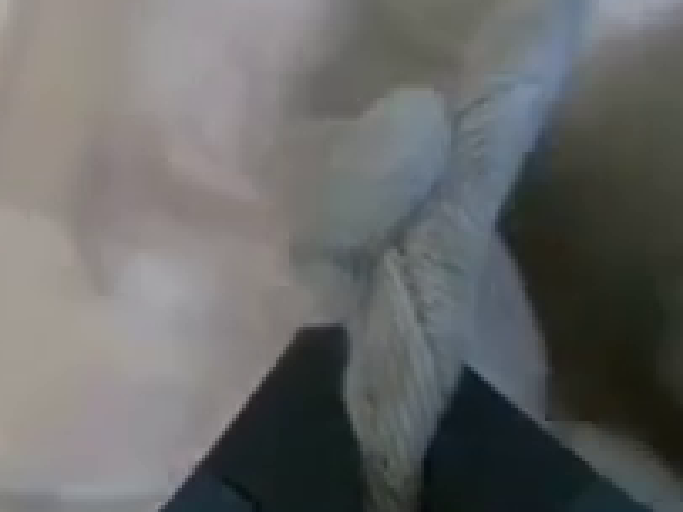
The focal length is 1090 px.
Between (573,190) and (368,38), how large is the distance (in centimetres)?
7.2

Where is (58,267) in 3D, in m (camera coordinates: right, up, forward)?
(-0.087, -0.003, 0.332)

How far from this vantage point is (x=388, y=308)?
0.097 metres

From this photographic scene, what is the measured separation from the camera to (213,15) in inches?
12.29

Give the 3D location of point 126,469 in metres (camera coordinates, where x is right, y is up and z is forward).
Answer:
(-0.068, -0.067, 0.345)

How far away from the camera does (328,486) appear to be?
72 millimetres

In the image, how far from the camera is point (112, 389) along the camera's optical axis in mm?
340

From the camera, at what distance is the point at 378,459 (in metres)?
0.083

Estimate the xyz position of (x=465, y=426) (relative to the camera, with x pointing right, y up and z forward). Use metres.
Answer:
(0.009, -0.012, 0.080)

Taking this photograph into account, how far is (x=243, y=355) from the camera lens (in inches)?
13.16

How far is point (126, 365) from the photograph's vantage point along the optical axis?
33.8 centimetres

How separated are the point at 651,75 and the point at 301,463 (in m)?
0.248

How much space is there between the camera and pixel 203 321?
33.3 cm

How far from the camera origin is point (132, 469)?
34.5 cm
